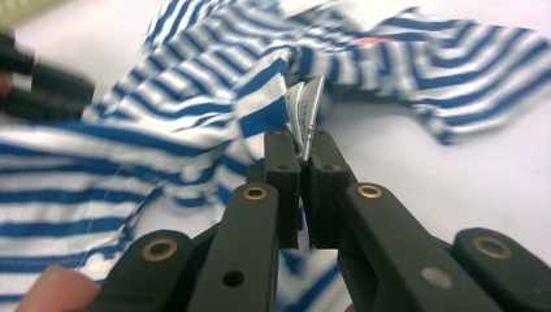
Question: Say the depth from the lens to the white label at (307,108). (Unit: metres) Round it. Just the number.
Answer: 0.11

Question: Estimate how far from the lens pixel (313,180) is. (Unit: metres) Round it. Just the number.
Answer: 0.08

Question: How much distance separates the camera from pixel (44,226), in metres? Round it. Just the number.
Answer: 0.16

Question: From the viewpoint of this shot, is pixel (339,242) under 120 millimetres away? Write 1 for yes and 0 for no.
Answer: 1

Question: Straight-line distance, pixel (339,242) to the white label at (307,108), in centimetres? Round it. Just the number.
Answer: 5

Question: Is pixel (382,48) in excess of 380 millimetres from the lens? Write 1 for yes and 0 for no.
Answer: 0

